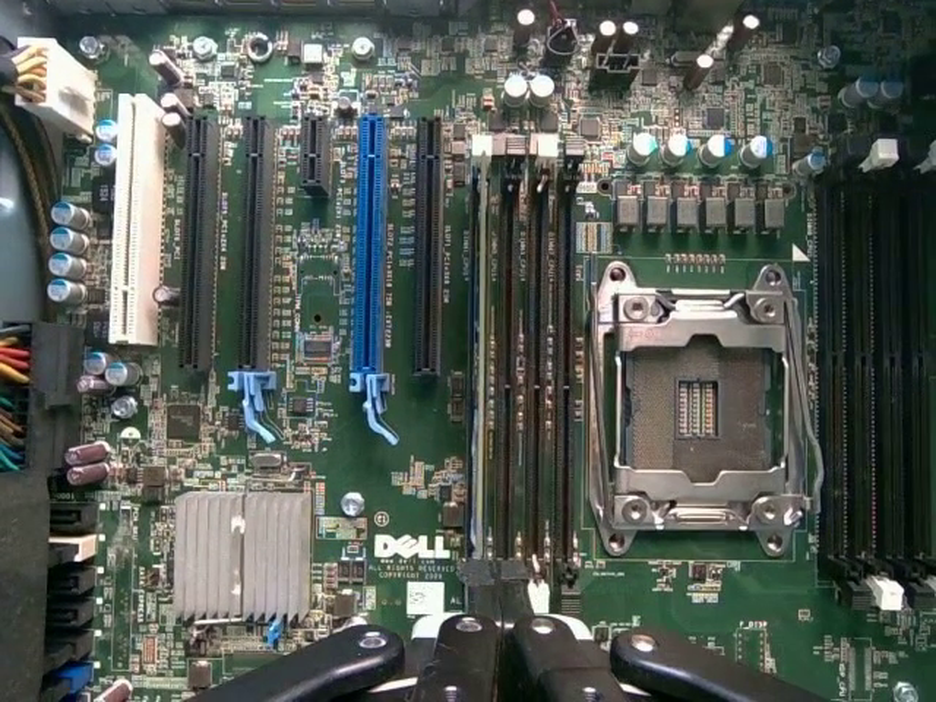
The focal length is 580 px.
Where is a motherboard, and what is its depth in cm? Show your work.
Location: (436, 296)
Opposite edges: (87, 351), (831, 351)
Span in the image = 831 − 87 = 744 px
True span ≈ 26.6 cm
Depth = focal length × true span ÷ span in the image = 580 × 26.6 ÷ 744 = 20.7 cm
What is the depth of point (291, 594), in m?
0.196
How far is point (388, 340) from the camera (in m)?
0.207
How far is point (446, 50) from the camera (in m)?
0.212
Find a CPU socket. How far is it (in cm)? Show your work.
Location: (696, 372)
Opposite edges: (700, 529), (702, 289)
Span in the image = √((702 − 700)² + (529 − 289)²) = 240 px
True span ≈ 8.4 cm
Depth = focal length × true span ÷ span in the image = 580 × 8.4 ÷ 240 = 20.3 cm
